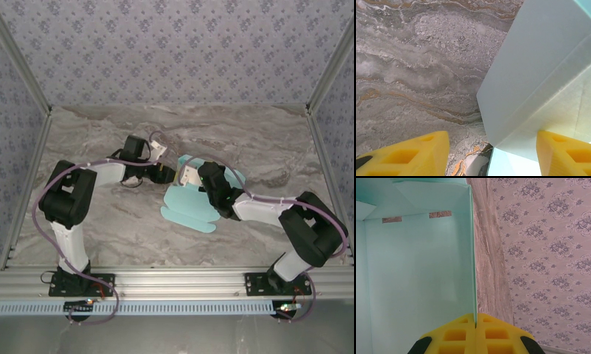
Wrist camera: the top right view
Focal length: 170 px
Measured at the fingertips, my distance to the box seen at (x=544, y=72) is 5 cm.
